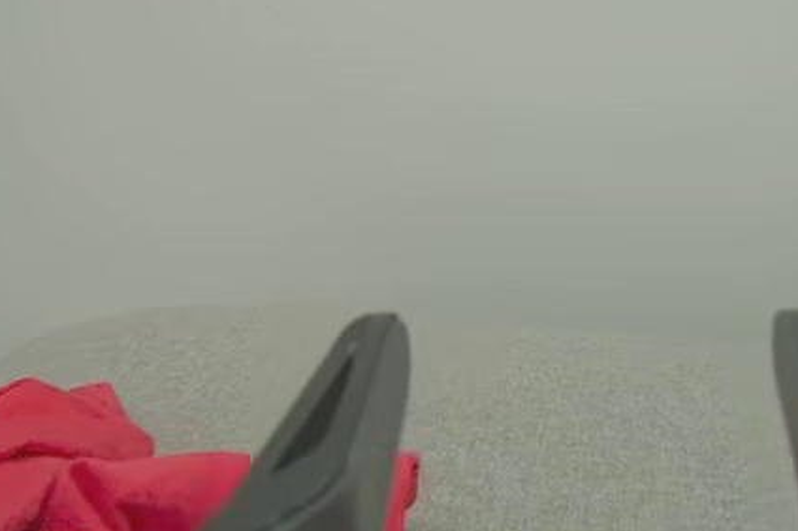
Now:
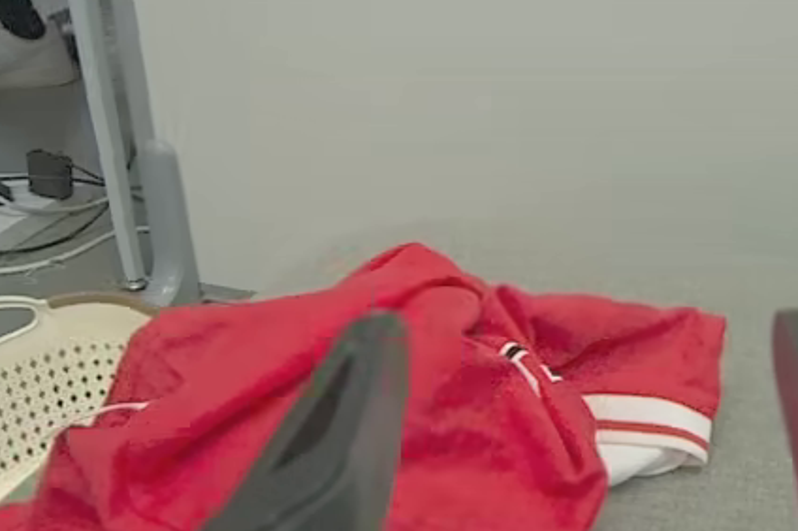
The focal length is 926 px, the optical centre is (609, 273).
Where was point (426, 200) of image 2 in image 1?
[188, 263]
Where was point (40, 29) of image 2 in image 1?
out of view
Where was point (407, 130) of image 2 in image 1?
[158, 187]
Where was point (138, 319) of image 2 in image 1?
out of view
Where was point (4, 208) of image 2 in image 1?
out of view
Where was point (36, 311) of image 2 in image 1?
out of view
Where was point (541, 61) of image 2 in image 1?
[301, 104]
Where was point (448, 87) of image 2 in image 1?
[200, 137]
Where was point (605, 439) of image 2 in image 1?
out of view
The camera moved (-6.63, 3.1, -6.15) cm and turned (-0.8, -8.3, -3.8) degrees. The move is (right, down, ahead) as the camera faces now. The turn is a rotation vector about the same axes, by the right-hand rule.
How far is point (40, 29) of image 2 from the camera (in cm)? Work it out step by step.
Same point in image 1: out of view, so can't triangulate
Depth by eye ≈ 187.9 cm
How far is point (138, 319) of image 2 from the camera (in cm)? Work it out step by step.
Same point in image 1: out of view, so can't triangulate
Depth by eye ≈ 84.9 cm
